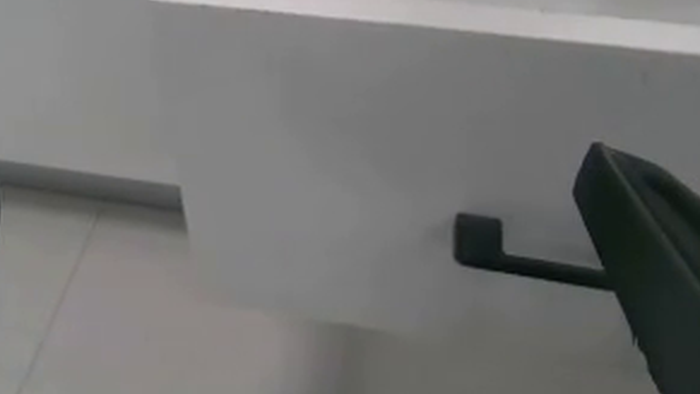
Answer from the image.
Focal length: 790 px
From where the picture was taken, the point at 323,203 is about 35.7 centimeters away.
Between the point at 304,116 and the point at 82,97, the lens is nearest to the point at 304,116.
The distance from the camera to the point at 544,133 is 31.2 centimeters.
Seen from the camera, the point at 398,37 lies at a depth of 28.8 centimeters.
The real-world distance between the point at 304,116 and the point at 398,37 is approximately 5.3 centimeters.
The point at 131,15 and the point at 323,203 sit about 33.3 centimeters from each other.
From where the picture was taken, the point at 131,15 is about 61.1 centimeters away.
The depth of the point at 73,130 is 71.7 centimeters.
